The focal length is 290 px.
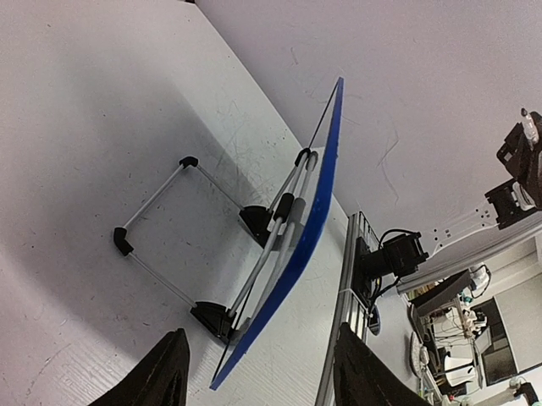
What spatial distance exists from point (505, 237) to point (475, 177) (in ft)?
0.77

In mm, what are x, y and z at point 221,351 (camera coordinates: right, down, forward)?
(-42, 153, 258)

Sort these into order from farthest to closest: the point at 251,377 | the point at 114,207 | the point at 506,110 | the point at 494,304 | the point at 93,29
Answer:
1. the point at 494,304
2. the point at 506,110
3. the point at 93,29
4. the point at 251,377
5. the point at 114,207

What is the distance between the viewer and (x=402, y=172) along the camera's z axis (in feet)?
2.26

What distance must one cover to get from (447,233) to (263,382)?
472 mm

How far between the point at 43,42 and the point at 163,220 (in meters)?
0.26

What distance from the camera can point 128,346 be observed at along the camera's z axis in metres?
0.19

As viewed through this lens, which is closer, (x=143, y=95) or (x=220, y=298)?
(x=220, y=298)

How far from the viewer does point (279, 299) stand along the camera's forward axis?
0.333 feet

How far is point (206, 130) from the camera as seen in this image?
1.354 ft

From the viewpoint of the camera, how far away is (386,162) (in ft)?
2.27

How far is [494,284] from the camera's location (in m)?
4.37

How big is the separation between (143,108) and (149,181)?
0.10 m

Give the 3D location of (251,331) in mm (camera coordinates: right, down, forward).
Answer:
(-6, 61, 122)

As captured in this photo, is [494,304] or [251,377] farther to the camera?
[494,304]

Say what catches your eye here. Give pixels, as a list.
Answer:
- grey wire stand [266, 250]

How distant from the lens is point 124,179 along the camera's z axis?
0.27m

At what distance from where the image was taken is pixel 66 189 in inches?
8.20
